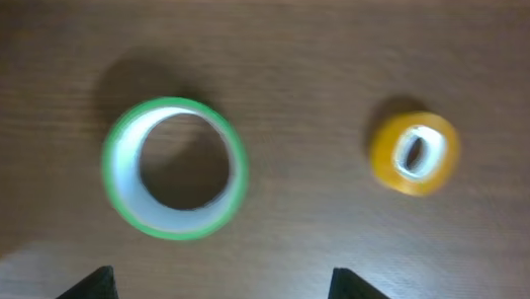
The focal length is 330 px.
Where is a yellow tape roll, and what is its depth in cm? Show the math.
Location: (418, 177)
Edge pixels: (415, 113), (415, 195)
Span in pixels = 195 - 113 = 82 px
Real span ≈ 5.9 cm
Distance = focal length * real span / span in pixels = 330 * 5.9 / 82 = 23.7 cm
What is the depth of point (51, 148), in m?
0.258
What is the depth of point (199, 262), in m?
0.263
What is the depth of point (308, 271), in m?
0.261
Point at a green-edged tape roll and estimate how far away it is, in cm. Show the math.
Location: (169, 223)
Edge pixels: (102, 168), (247, 168)
Span in pixels = 247 - 102 = 145 px
Real span ≈ 9.1 cm
Distance = focal length * real span / span in pixels = 330 * 9.1 / 145 = 20.7 cm
